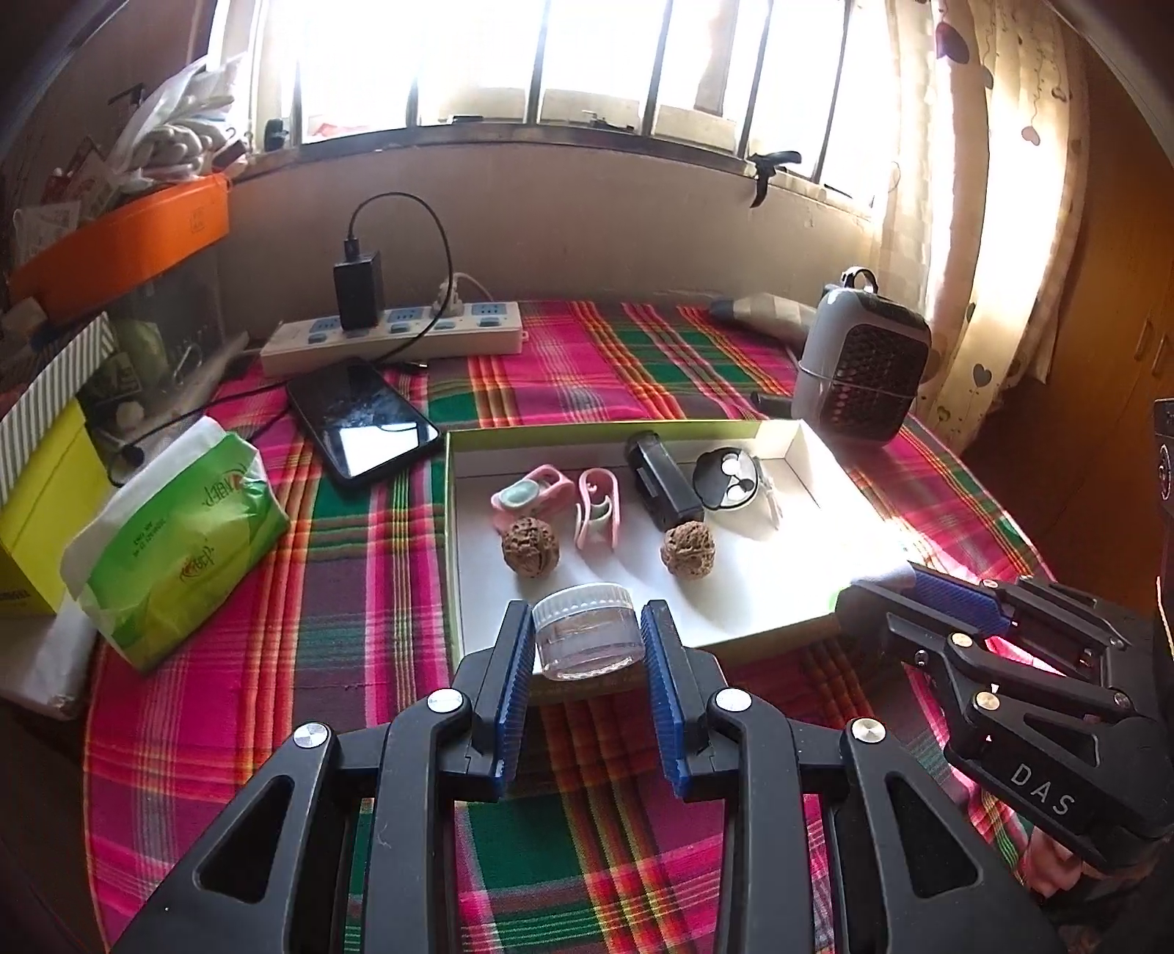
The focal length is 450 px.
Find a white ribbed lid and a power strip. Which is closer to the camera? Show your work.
White ribbed lid: at (585, 597), depth ≈ 10.8 cm
Power strip: at (486, 326), depth ≈ 37.8 cm
Comparison: 10.8 < 37.8
Closer to the camera: white ribbed lid
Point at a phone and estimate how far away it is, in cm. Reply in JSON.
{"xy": [365, 428], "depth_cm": 28.2}
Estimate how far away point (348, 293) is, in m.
0.334
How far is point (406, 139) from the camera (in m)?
0.354
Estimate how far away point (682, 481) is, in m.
0.246
